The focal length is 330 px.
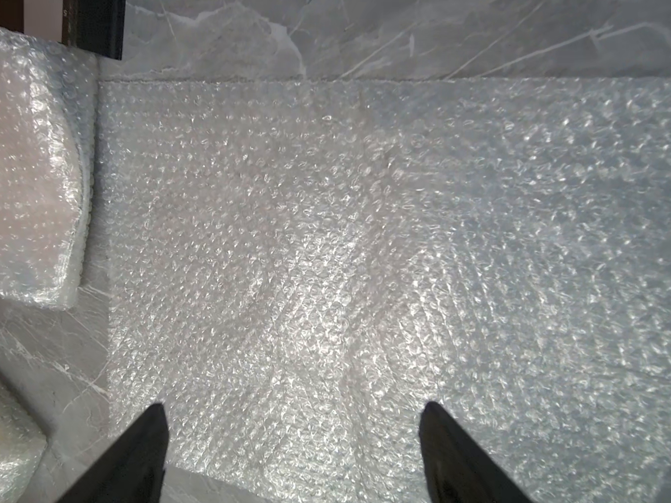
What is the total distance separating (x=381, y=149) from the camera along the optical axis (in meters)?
0.217

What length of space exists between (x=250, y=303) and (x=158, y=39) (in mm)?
201

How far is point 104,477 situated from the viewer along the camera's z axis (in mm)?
65

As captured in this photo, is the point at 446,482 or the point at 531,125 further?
the point at 531,125

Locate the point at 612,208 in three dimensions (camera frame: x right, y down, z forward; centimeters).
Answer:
(14.9, -2.3, 20.2)

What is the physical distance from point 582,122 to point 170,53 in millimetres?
267

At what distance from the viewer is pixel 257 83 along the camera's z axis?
0.728 ft

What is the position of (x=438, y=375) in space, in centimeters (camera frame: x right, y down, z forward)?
(6.9, 7.9, 24.7)

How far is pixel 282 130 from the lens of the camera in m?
0.227

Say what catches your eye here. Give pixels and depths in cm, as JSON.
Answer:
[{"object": "flat loose bubble wrap sheet", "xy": [394, 249], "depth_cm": 23.1}]

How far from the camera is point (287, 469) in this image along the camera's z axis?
11.62 inches

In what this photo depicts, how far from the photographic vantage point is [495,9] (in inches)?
7.43

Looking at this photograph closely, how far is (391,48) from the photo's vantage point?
20.2 centimetres

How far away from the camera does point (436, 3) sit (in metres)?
0.193

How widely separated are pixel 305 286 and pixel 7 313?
0.357m

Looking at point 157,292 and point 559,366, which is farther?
point 157,292

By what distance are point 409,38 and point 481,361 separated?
0.196m

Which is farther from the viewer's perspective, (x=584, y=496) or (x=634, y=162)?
(x=584, y=496)
